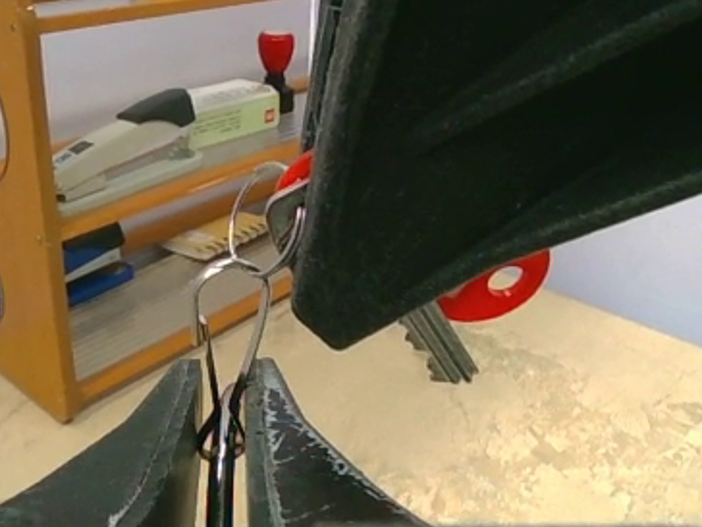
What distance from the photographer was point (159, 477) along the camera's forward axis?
86 millimetres

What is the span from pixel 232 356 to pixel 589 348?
30.8 centimetres

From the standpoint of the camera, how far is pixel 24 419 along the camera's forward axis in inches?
21.34

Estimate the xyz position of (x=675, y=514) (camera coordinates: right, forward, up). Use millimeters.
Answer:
(209, 513, -163)

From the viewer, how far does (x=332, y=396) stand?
0.594 meters

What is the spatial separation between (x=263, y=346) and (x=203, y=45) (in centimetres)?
33.1

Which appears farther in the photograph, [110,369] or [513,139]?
[110,369]

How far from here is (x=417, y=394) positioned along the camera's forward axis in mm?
604

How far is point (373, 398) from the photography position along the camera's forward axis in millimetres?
595

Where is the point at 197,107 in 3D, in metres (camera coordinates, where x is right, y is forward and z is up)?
(-0.131, 0.626, 0.133)

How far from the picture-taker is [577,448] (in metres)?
0.561

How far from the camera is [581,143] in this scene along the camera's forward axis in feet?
0.332

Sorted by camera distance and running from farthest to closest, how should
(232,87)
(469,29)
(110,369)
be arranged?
(232,87)
(110,369)
(469,29)

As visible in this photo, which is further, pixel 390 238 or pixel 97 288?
pixel 97 288

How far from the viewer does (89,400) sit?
21.67 inches

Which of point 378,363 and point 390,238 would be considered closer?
point 390,238

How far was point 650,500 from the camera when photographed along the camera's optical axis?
52.2 cm

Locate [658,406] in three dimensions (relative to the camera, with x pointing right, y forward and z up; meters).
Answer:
(0.236, 0.610, -0.110)

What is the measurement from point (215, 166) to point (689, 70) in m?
0.528

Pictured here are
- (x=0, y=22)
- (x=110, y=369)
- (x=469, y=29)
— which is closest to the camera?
(x=469, y=29)

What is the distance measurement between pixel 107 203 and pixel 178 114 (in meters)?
0.099

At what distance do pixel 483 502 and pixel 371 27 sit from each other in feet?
1.541

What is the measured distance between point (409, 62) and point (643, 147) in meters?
0.034
